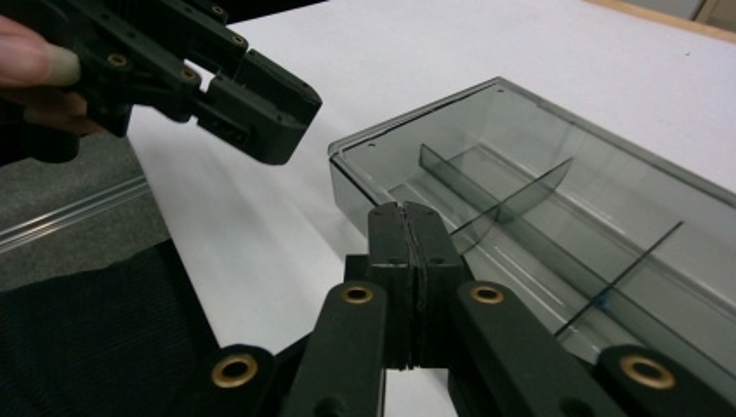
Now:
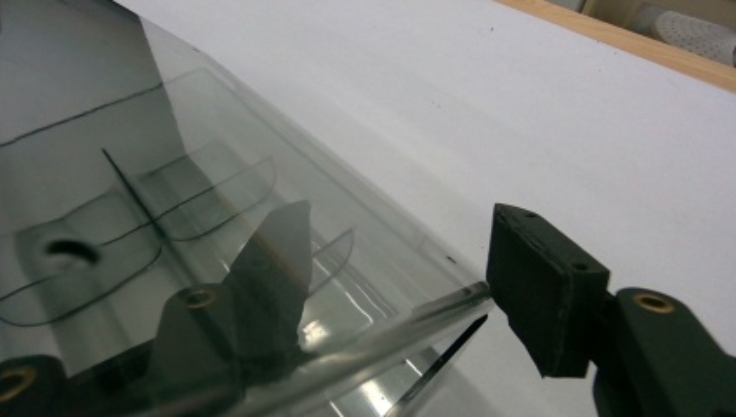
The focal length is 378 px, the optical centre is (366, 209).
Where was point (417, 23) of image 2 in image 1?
[607, 48]
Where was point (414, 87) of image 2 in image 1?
[633, 105]
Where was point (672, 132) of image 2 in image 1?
out of view
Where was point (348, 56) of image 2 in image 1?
[556, 76]
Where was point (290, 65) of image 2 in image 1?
hidden
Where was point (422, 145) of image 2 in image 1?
[668, 156]
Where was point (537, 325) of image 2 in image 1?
on the gripper
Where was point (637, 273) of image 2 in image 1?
out of view
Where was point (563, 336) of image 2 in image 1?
on the gripper
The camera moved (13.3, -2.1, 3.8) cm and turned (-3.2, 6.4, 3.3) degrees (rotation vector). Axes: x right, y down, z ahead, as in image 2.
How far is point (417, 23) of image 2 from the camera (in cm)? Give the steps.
In image 1: (607, 48)
Lens distortion: small
Corrected for the turn = (607, 48) rotated by (3.2, -6.4, -3.3) degrees = (547, 21)
Disparity in x = 547 − 417 = 130 px
Pixels from centre = 547 − 366 = 181 px
Depth = (focal length × move right − pixels from centre × move ahead) / disparity = (378 × 13.3 − 181 × 3.8) / 130 = (5027.4 − 687.8) / 130 = 4339.6 / 130 = 33.4 cm
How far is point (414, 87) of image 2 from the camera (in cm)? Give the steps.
In image 1: (633, 105)
Lens distortion: small
Corrected for the turn = (633, 105) rotated by (3.2, -6.4, -3.3) degrees = (572, 76)
Disparity in x = 572 − 414 = 158 px
Pixels from centre = 572 − 366 = 206 px
Depth = (focal length × move right − pixels from centre × move ahead) / disparity = (378 × 13.3 − 206 × 3.8) / 158 = (5027.4 − 782.8) / 158 = 4244.6 / 158 = 26.9 cm
